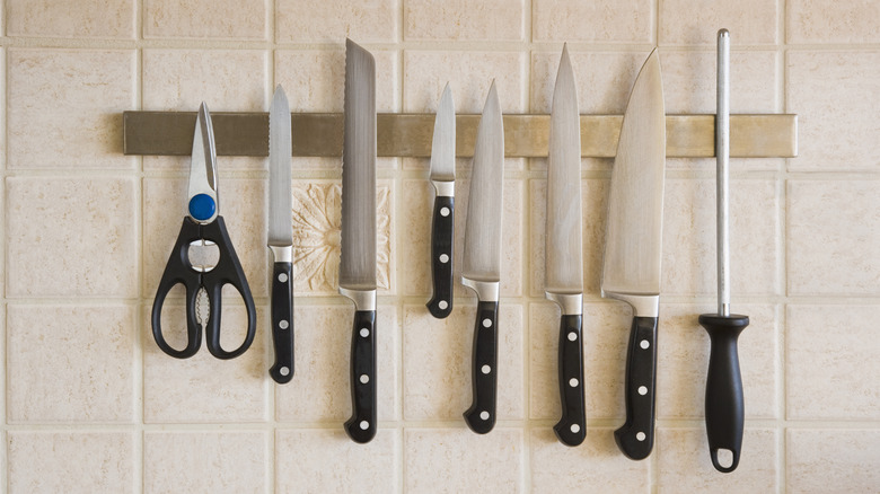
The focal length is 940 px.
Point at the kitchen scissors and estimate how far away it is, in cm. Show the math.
Location: (202, 270)
Endpoints: (202, 103), (211, 353)
Apparent size = sqrt((211 - 202)**2 + (353 - 103)**2) = 250 px
True size ~ 20.3 cm
Distance from the camera = focal length * true size / apparent size = 940 * 20.3 / 250 = 76.3 cm
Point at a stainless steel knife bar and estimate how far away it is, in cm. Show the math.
Location: (420, 133)
Endpoints: (126, 133), (794, 138)
Apparent size = sqrt((794 - 126)**2 + (138 - 133)**2) = 668 px
True size ~ 55.8 cm
Distance from the camera = focal length * true size / apparent size = 940 * 55.8 / 668 = 78.5 cm
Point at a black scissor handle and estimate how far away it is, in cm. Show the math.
Location: (216, 289)
Endpoints: (218, 217), (231, 358)
Apparent size = sqrt((231 - 218)**2 + (358 - 217)**2) = 142 px
True size ~ 11.5 cm
Distance from the camera = focal length * true size / apparent size = 940 * 11.5 / 142 = 76.1 cm
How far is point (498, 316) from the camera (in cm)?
78.3
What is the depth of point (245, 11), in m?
0.794
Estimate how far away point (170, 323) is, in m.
0.792
